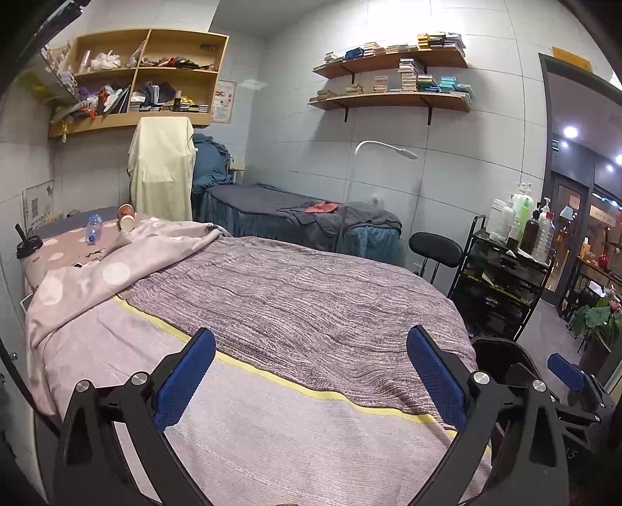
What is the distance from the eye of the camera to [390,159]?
1383 mm

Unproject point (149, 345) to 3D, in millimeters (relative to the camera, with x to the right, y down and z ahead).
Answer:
(-222, 115, 257)

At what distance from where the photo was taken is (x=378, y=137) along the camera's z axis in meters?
1.413

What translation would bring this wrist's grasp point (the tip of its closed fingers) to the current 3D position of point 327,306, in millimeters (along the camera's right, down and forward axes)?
(27, 45, 291)

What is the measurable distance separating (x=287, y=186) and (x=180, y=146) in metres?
1.139

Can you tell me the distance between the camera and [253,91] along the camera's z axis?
2476mm

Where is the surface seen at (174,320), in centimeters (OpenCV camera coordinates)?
(-21.1, 9.0, 31.3)

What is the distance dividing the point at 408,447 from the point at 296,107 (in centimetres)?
246.1

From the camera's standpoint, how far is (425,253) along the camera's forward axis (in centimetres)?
111.6

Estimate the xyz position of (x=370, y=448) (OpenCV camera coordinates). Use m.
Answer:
(0.051, 0.165, 0.158)

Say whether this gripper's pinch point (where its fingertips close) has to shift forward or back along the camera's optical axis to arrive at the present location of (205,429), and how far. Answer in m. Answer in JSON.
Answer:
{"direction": "forward", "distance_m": 0.034}

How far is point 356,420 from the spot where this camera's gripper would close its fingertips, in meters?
0.142

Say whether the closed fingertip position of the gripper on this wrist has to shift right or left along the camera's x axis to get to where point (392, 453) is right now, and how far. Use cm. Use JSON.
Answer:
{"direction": "right", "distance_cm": 7.1}

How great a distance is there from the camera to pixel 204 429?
16.4 cm

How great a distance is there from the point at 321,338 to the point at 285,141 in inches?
87.87

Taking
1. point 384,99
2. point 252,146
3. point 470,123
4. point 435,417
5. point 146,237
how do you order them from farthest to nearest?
point 252,146 > point 384,99 > point 470,123 > point 146,237 > point 435,417

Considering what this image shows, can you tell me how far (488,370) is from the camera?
425mm

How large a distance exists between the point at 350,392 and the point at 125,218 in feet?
3.111

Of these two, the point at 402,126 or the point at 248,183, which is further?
the point at 248,183

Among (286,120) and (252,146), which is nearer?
(286,120)

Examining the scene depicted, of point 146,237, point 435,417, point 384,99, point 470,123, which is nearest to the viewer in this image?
point 435,417

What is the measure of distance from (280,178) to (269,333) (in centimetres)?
218.2

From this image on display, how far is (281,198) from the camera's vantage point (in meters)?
1.526

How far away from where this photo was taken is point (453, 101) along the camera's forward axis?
87.7 cm

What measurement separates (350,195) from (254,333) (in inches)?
59.73

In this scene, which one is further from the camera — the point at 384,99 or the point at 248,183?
the point at 248,183

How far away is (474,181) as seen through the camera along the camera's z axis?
1.010 meters
